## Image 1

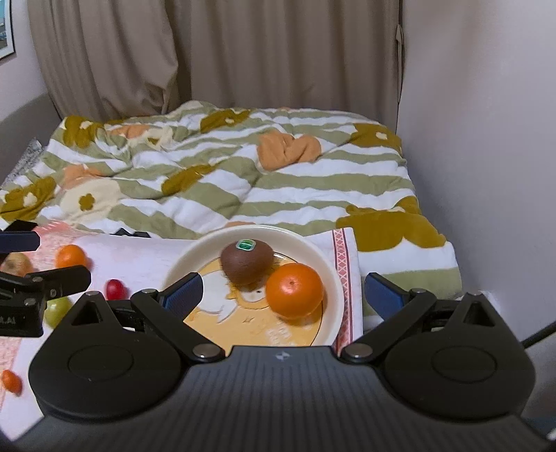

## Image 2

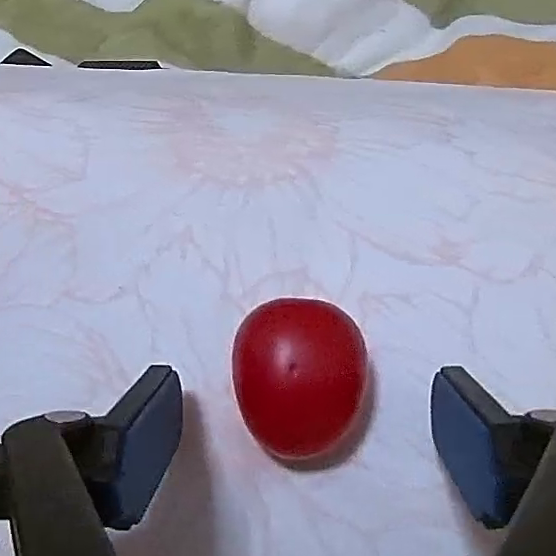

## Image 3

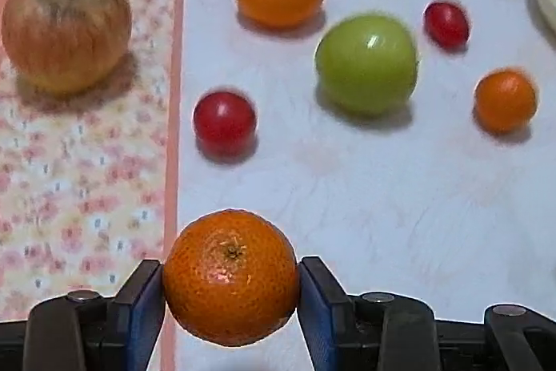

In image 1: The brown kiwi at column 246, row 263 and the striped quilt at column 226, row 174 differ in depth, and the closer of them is the brown kiwi.
